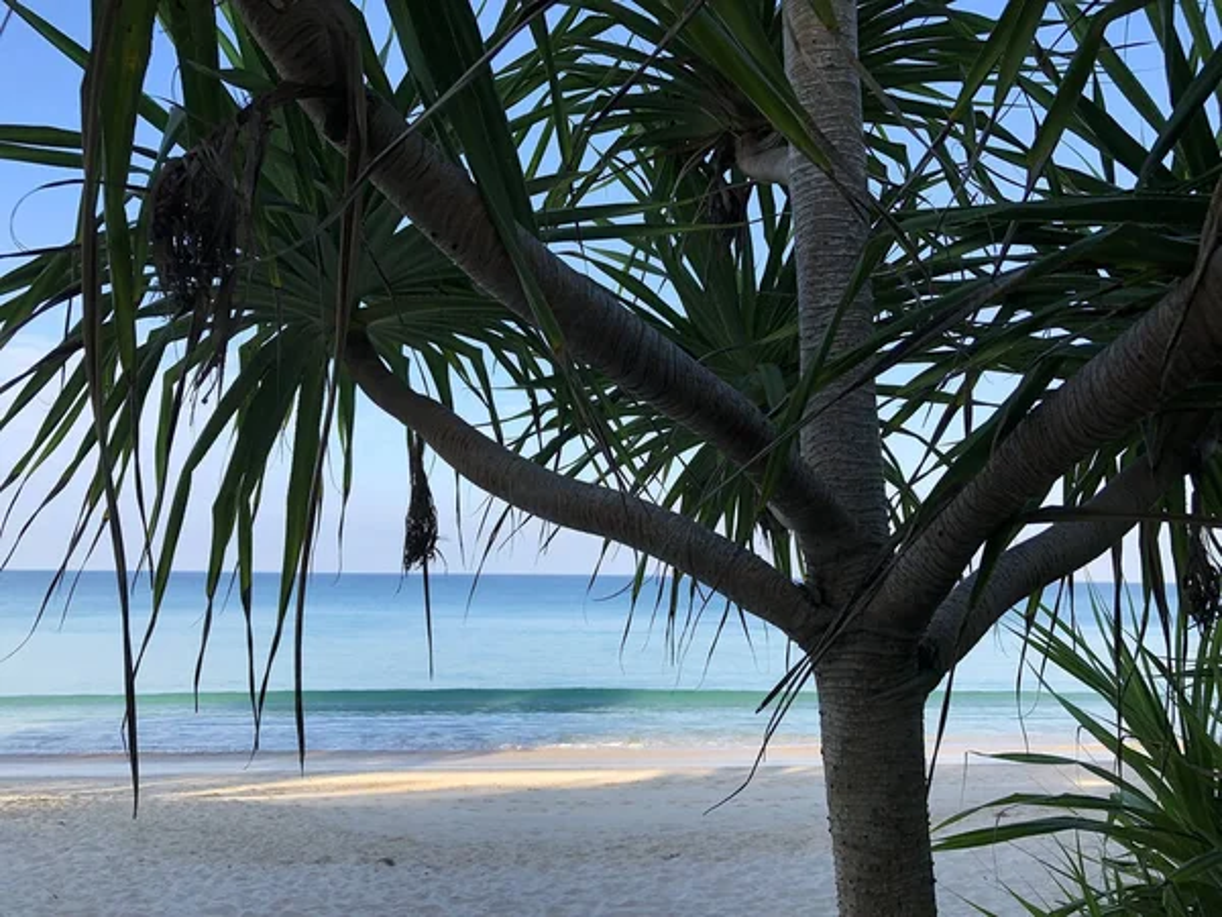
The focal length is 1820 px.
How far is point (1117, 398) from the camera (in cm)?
212.8
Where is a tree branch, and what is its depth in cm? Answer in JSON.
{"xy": [589, 502], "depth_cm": 267.7}
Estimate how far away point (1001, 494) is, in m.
2.31
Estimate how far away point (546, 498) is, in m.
2.70
